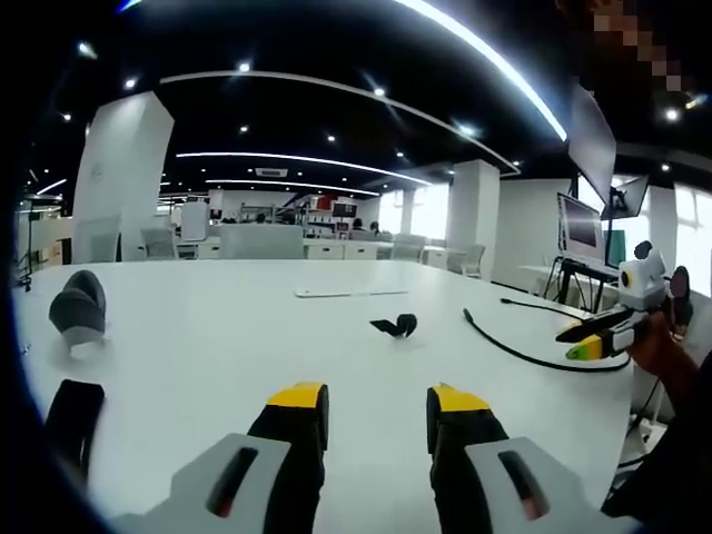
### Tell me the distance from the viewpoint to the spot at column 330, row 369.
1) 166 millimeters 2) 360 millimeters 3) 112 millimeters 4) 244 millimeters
4

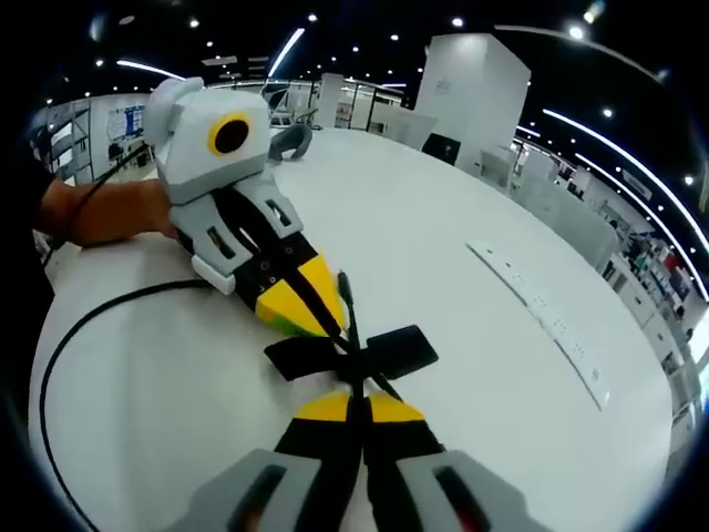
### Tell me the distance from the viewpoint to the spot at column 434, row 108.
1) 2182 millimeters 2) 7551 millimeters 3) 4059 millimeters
1

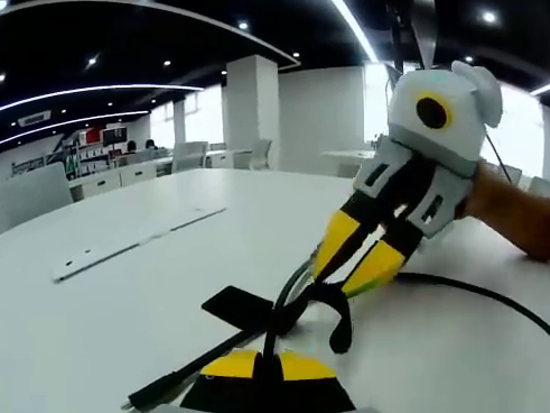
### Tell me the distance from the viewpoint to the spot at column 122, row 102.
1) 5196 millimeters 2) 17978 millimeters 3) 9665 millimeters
1

